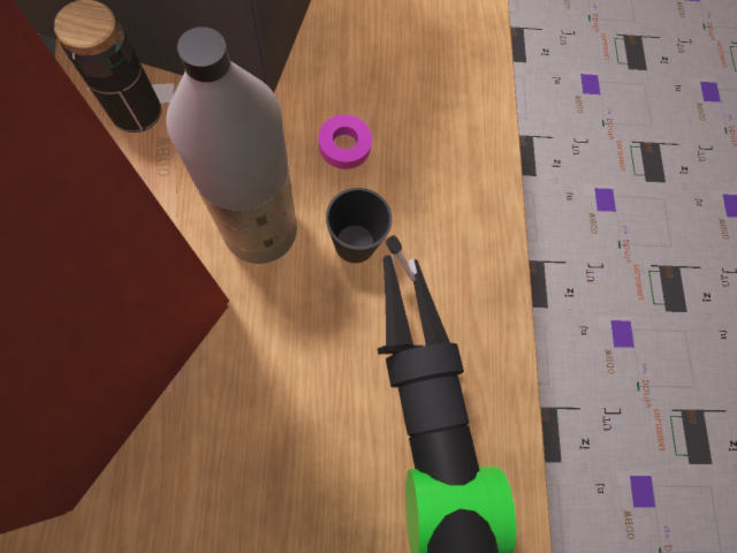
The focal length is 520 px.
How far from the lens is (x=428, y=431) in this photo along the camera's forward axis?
1.516 ft

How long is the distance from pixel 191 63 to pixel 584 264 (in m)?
1.231

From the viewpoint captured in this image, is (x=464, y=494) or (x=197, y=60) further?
(x=464, y=494)

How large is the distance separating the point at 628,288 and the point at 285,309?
3.492 feet

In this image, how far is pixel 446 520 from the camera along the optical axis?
1.395 ft

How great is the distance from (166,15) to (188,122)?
0.289 metres

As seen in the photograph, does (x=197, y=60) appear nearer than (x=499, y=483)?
Yes

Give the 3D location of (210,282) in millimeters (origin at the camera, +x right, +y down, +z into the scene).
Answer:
(-152, 6, 504)

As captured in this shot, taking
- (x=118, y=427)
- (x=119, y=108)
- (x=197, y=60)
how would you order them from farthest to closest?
(x=119, y=108) > (x=118, y=427) > (x=197, y=60)

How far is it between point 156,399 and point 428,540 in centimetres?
31.8

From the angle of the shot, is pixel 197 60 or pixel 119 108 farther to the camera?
pixel 119 108

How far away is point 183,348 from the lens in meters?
0.545

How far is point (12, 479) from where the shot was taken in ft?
1.243

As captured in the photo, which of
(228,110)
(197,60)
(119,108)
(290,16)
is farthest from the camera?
(290,16)

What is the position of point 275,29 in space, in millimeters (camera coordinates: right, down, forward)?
(-109, -290, 616)

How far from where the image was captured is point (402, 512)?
553 mm

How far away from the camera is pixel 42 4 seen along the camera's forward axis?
2.044 feet

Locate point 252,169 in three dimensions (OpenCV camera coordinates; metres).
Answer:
(-0.091, -0.083, 0.411)

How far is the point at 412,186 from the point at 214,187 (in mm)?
299

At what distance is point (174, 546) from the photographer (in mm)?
527

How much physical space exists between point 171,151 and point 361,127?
238 mm

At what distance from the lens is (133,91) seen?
58.5 cm

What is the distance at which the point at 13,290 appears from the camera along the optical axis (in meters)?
0.266
